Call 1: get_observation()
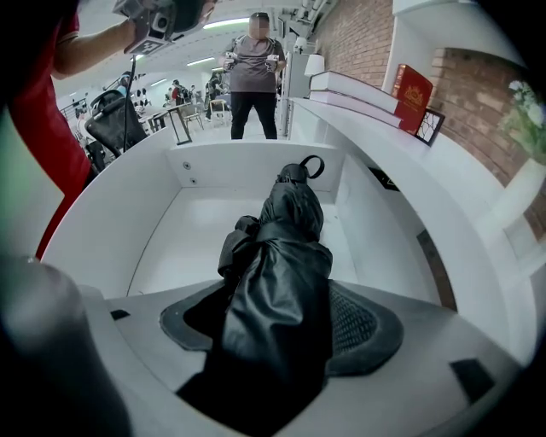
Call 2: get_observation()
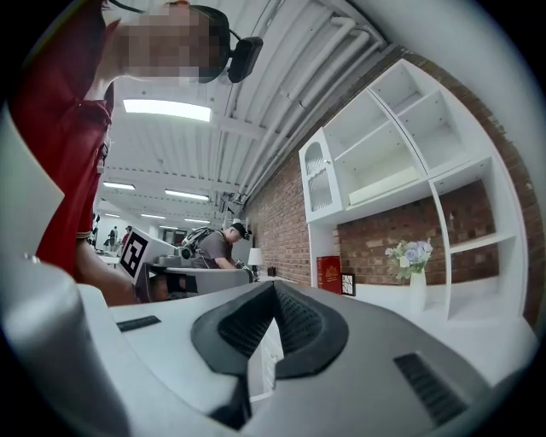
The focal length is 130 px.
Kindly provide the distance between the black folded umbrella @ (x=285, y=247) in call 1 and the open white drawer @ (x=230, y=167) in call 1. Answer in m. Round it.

0.16 metres

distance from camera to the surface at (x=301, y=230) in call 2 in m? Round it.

1.44 metres

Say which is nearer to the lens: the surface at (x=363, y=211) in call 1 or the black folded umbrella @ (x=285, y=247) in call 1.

The black folded umbrella @ (x=285, y=247) in call 1

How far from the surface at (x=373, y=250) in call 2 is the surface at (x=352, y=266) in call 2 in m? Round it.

0.21 metres

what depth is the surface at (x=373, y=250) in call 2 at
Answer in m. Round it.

0.70 metres

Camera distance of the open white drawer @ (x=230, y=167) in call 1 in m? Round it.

0.19 metres

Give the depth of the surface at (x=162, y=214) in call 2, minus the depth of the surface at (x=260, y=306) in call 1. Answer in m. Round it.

3.79 metres

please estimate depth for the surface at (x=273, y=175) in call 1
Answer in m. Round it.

0.20 metres

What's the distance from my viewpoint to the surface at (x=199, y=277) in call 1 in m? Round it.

0.13 metres

